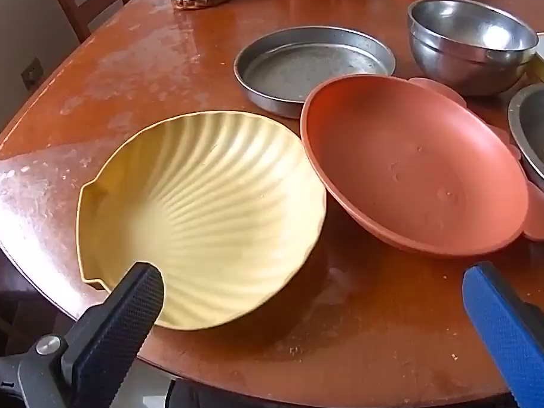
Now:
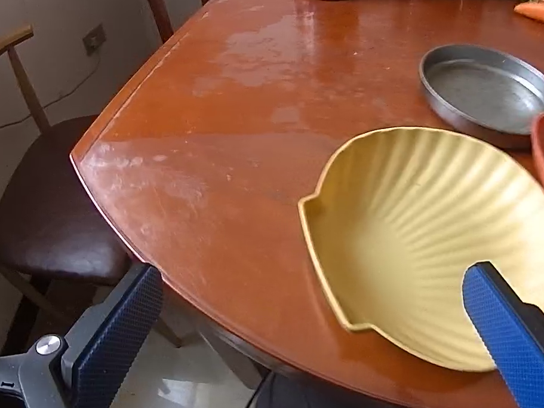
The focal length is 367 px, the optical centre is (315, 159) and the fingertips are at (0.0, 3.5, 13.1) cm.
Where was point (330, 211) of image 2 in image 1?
[113, 194]
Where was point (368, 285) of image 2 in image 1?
[131, 256]
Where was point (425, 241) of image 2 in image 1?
[189, 215]
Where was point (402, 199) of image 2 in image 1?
[183, 179]
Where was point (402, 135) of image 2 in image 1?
[188, 121]
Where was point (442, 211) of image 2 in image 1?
[214, 187]
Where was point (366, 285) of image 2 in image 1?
[129, 257]
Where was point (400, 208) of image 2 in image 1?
[178, 188]
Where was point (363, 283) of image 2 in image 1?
[128, 256]
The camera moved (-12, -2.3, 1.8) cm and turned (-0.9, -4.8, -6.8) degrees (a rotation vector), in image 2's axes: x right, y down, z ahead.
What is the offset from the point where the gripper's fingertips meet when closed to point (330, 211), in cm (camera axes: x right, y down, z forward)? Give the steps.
Match in image 1: (113, 194)
Lens distortion: too large to triangulate
Depth ≈ 19.8 cm
Right of the camera = (x − centre x) × depth / focal length = (330 − 315) × 19.8 / 367 = 0.8 cm
Down from the camera = (y − centre y) × depth / focal length = (211 − 159) × 19.8 / 367 = 2.8 cm
Offset = (right, down, depth) − fingertips = (0.8, 2.8, 19.8) − (0.0, 3.5, 13.1) = (0.8, -0.7, 6.7) cm
If I closed now, would that point be between the fingertips? no
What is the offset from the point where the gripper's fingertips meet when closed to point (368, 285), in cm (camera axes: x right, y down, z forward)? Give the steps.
Match in image 1: (131, 256)
Lens distortion: too large to triangulate
Depth ≈ 17.5 cm
Right of the camera ≈ 2.6 cm
Down from the camera ≈ 6.3 cm
Offset = (right, down, depth) − fingertips = (2.6, 6.3, 17.5) − (0.0, 3.5, 13.1) = (2.6, 2.8, 4.4) cm
If I closed now, would that point be between the fingertips? no
